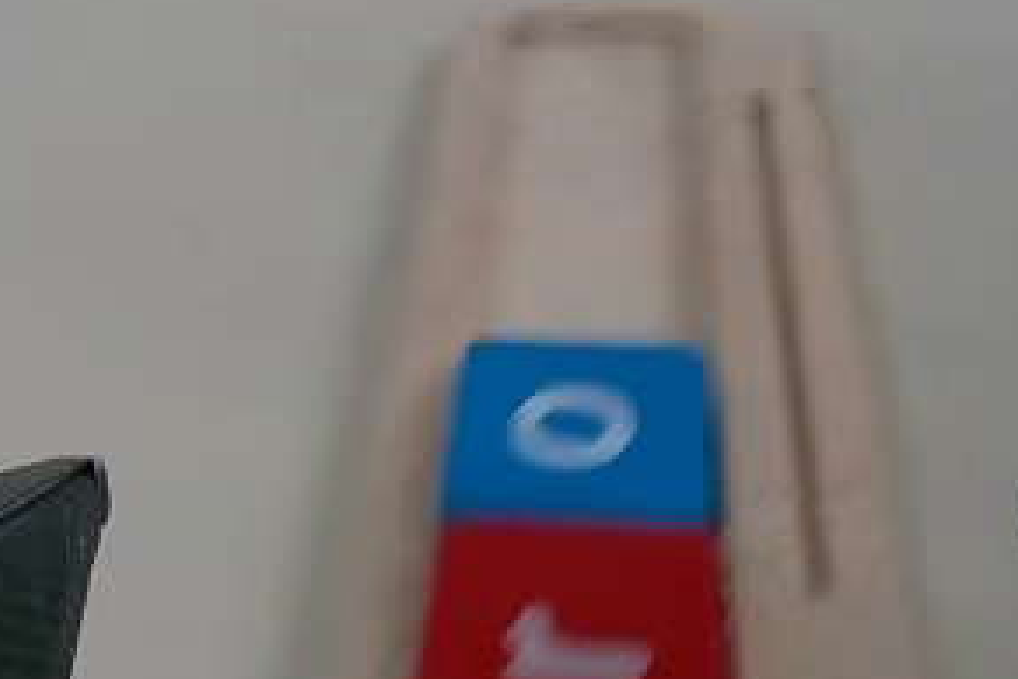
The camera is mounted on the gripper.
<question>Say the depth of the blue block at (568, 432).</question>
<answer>About 7.0 inches</answer>
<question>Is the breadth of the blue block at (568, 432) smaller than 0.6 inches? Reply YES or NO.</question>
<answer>NO</answer>
